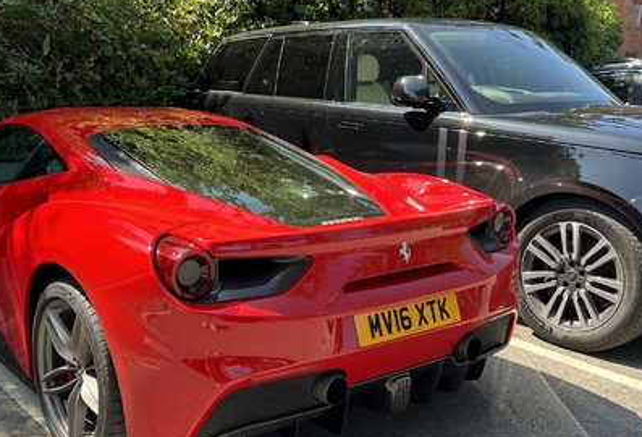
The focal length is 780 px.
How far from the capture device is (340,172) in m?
3.62

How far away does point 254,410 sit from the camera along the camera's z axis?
247 cm

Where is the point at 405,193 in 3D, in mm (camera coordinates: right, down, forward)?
(350, -104, 3328)

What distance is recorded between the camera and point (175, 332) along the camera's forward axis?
7.81 ft

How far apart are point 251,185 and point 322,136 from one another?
257 centimetres

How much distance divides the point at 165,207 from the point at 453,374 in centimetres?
128

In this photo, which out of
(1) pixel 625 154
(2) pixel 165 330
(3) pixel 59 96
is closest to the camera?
(2) pixel 165 330

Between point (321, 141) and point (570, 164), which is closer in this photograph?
point (570, 164)

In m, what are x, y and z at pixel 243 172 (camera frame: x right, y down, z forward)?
(-0.33, -0.19, 3.28)

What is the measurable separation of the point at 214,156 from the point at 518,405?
1.77 m

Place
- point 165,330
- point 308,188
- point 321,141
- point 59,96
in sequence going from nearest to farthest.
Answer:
1. point 165,330
2. point 308,188
3. point 321,141
4. point 59,96

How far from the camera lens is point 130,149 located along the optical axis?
10.7 ft

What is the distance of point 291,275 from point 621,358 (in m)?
2.52

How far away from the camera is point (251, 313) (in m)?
2.41

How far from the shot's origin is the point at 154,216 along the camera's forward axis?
8.62 feet

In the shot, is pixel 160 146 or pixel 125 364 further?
pixel 160 146

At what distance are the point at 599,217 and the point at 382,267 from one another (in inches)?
72.5

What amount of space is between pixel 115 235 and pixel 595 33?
1188 cm

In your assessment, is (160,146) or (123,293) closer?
(123,293)

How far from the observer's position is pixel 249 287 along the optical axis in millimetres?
2475

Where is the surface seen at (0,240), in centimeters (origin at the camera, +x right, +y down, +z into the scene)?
(-138, 9, 327)

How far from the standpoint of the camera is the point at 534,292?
177 inches

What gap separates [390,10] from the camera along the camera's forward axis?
38.1 feet
